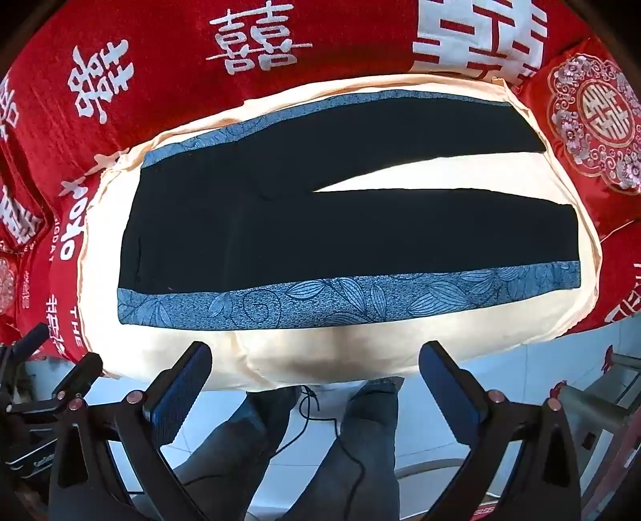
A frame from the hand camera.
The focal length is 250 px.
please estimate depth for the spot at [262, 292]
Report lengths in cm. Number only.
37.5
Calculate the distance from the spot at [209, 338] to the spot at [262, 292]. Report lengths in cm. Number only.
14.0
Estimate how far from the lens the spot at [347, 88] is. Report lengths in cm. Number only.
41.5
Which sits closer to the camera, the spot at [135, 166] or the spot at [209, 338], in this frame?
spot at [209, 338]
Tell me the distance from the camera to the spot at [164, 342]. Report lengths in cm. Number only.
40.8
